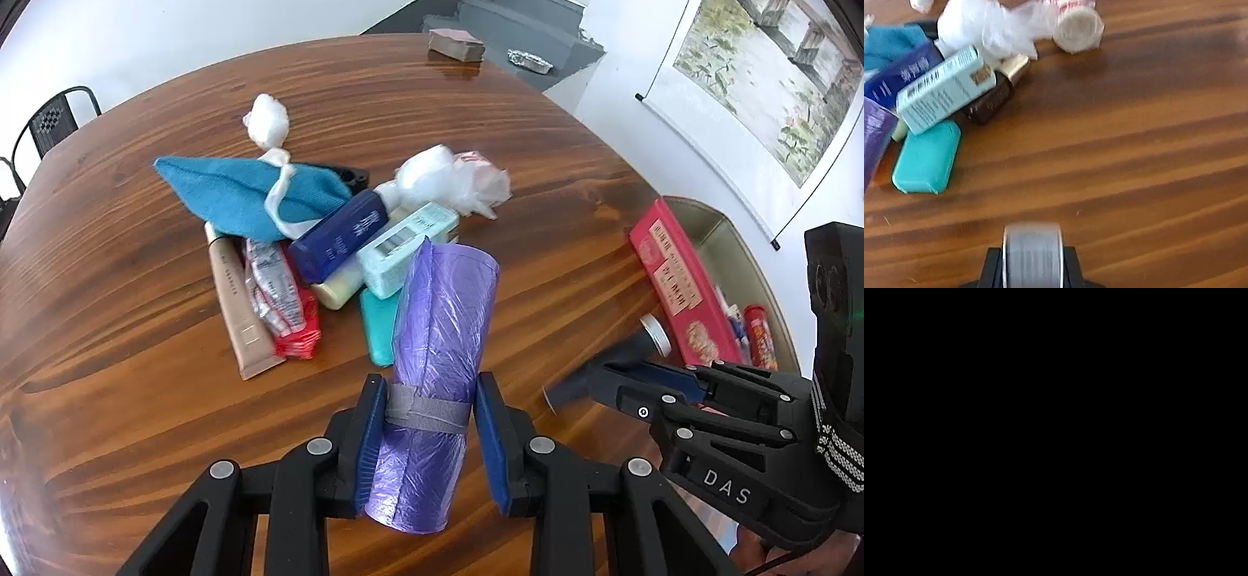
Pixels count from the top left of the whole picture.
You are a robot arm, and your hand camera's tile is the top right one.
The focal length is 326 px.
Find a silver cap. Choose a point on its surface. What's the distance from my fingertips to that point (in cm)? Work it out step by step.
Where the fingertips would meet: pixel (1031, 264), depth ~ 12.9 cm
Silver cap: pixel (1032, 262), depth ~ 10.9 cm
Ahead = object depth - fingertip depth = 10.9 - 12.9 = -2.0 cm
Right of the fingertips ~ 0.0 cm
Down from the fingertips ~ -0.6 cm
Distance = sqrt(ahead**2 + right**2 + down**2) = sqrt((-2.0)**2 + 0.0**2 + (-0.6)**2) = 2.1 cm
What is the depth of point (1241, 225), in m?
0.146
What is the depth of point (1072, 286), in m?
0.092
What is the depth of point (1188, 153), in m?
0.173
